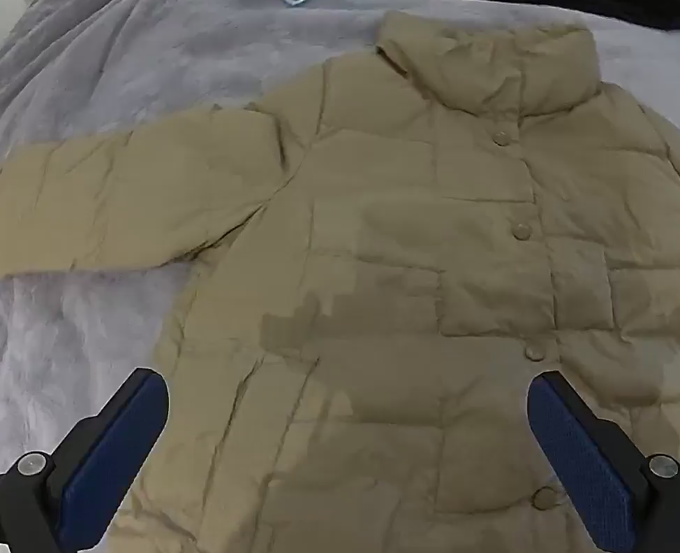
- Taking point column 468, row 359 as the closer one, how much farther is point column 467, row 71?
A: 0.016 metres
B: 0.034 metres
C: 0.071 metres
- C
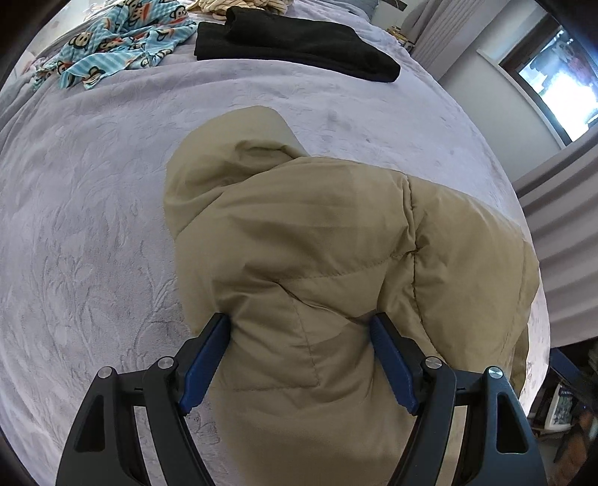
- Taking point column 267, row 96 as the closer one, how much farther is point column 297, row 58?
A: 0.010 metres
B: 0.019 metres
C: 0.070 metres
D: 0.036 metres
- C
